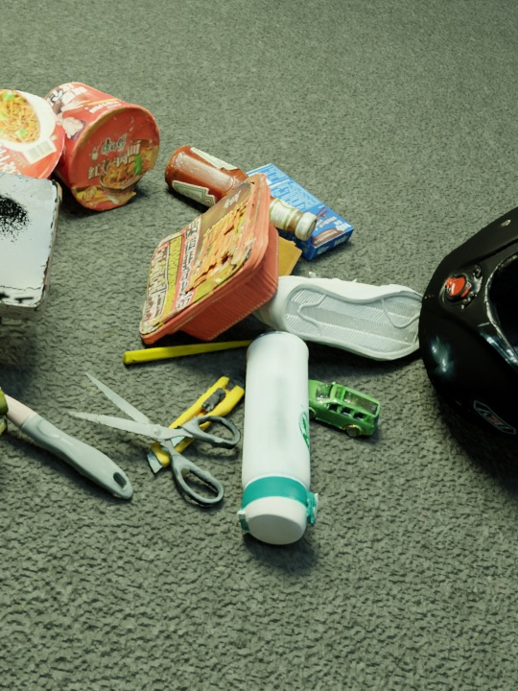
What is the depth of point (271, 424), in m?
0.827
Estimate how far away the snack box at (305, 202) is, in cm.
116.9
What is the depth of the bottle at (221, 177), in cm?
112.2
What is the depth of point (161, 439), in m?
0.832
